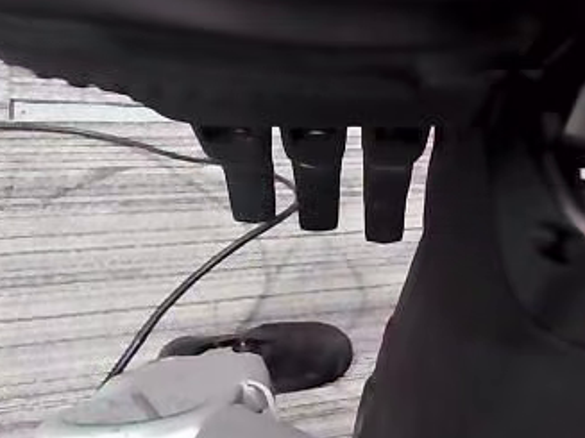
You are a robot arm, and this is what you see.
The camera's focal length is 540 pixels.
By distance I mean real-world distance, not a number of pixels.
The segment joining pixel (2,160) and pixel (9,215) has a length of 5 cm.
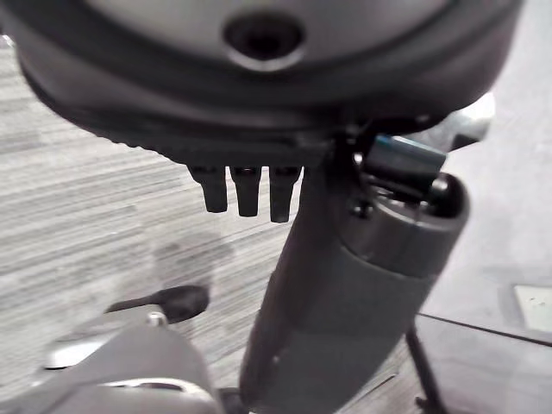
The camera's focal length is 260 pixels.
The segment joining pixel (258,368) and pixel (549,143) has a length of 54 cm.
